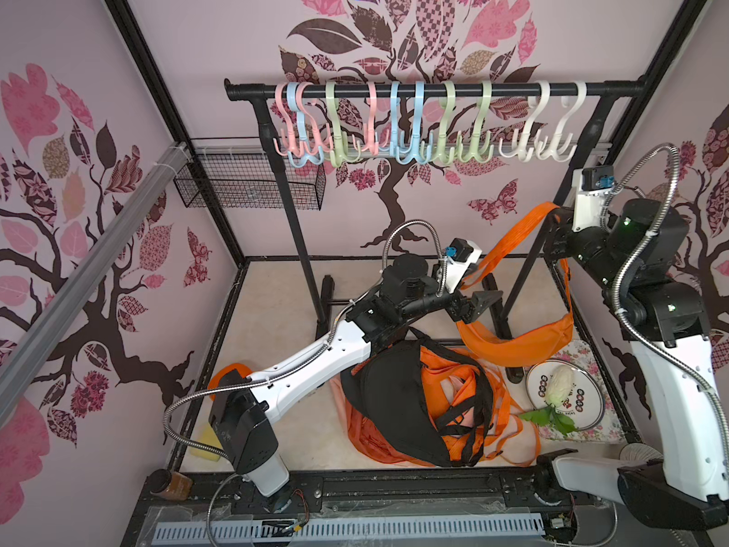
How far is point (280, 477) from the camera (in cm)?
61.5
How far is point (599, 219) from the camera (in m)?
0.48
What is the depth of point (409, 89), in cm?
51.3
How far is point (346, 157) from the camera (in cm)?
60.3
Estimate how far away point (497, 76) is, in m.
0.82
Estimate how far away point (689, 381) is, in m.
0.37
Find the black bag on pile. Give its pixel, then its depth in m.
(424, 397), 0.805 m
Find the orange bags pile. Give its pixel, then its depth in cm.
(403, 400), 77.4 cm
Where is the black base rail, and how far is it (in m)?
(494, 489), 0.759 m
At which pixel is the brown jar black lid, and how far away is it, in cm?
(162, 483), 67.3 cm
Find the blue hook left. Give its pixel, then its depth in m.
(292, 90), 0.512 m
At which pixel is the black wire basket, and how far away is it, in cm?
(236, 183), 123.5 cm
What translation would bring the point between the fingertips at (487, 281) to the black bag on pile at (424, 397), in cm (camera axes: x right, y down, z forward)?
-10.6, 28.0, 15.6
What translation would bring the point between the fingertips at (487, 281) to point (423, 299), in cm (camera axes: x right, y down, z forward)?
-13.4, 3.4, -7.2
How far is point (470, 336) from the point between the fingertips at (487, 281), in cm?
19.7
